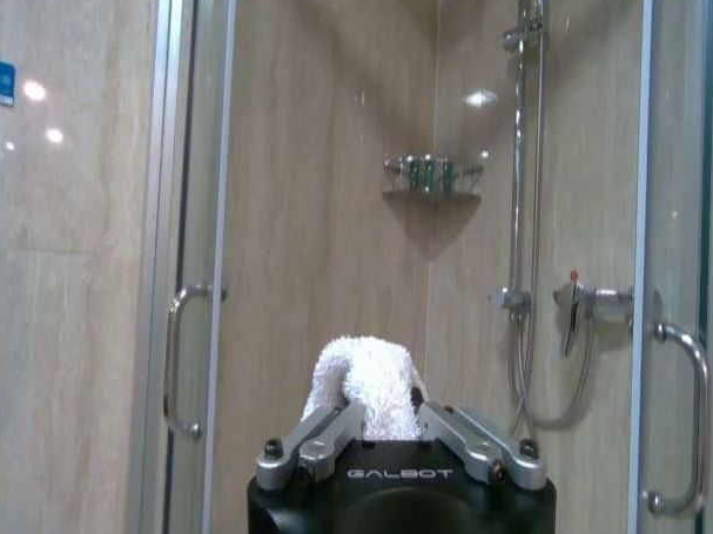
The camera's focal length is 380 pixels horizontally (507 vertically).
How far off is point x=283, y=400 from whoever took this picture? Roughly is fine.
About 1037mm.
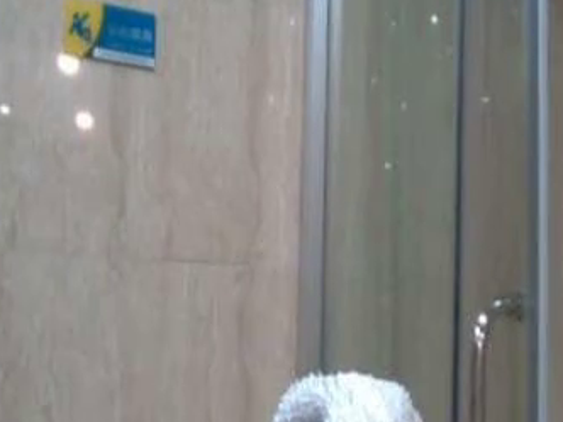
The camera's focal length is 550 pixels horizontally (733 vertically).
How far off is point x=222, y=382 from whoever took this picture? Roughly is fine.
About 821mm.
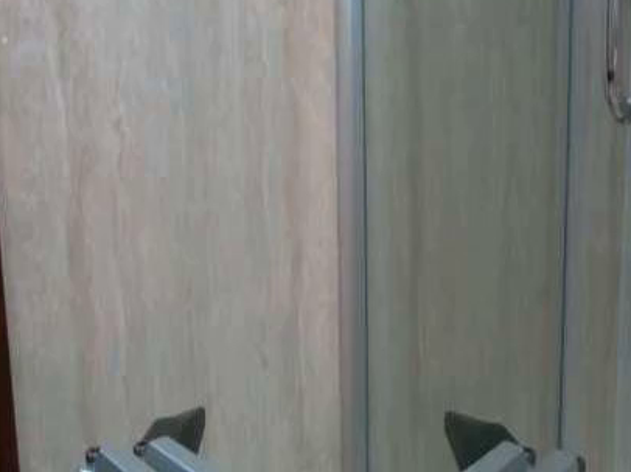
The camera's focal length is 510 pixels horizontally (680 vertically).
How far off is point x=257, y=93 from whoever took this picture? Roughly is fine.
About 754mm.
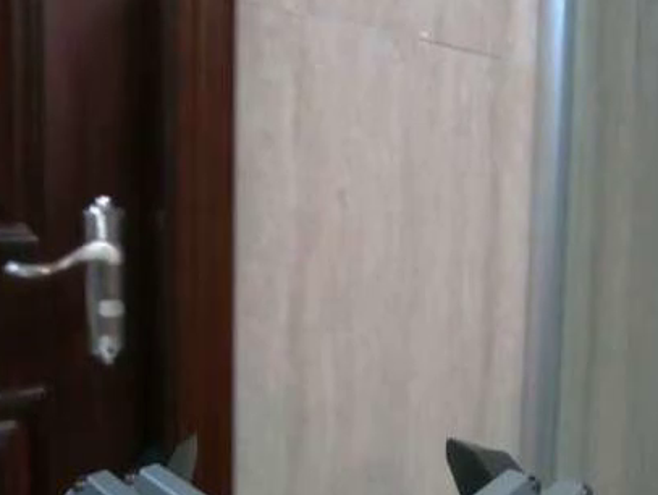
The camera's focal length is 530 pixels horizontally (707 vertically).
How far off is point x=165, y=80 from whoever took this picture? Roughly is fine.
About 551mm.
